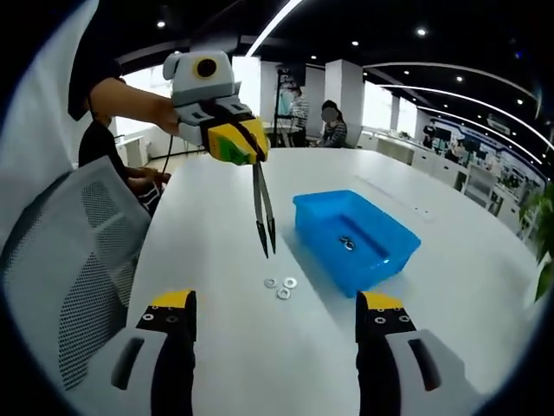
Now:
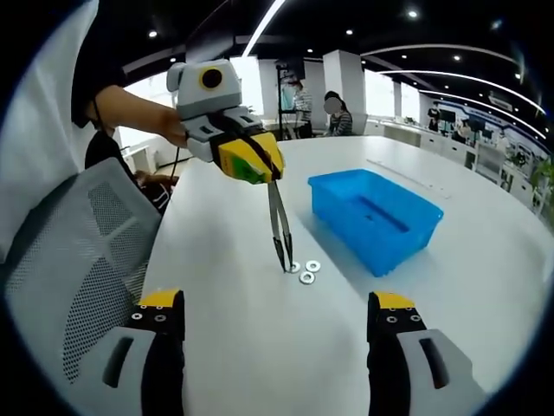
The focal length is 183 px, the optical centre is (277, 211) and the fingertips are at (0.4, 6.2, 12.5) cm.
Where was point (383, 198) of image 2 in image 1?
[365, 221]
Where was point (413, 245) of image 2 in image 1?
[387, 271]
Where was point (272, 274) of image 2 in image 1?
[251, 285]
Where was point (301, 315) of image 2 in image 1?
[276, 328]
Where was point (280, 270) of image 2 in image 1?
[259, 282]
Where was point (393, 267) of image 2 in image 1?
[366, 290]
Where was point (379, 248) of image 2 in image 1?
[354, 271]
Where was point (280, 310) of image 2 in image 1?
[257, 321]
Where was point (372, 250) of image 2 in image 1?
[347, 273]
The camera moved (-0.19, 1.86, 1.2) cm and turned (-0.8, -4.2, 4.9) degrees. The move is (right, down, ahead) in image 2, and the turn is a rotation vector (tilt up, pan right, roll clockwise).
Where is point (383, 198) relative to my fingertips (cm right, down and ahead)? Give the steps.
In image 1: (365, 221)
Lens distortion: too large to triangulate
Depth by eye ~ 25.8 cm
Right of the camera ~ 17.0 cm
Down from the camera ~ -2.1 cm
From the fingertips = (right, down, depth) - fingertips = (17.0, -2.1, 25.8) - (0.4, 6.2, 12.5) = (16.6, -8.3, 13.3) cm
Between the fingers? no
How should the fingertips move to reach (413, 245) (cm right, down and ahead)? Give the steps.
In image 1: (387, 271)
Lens distortion: too large to triangulate
Depth by eye ~ 15.2 cm
Right of the camera ~ 14.3 cm
Down from the camera ~ 3.6 cm
From the fingertips = (right, down, depth) - fingertips = (14.3, 3.6, 15.2) - (0.4, 6.2, 12.5) = (13.9, -2.6, 2.7) cm
Between the fingers? no
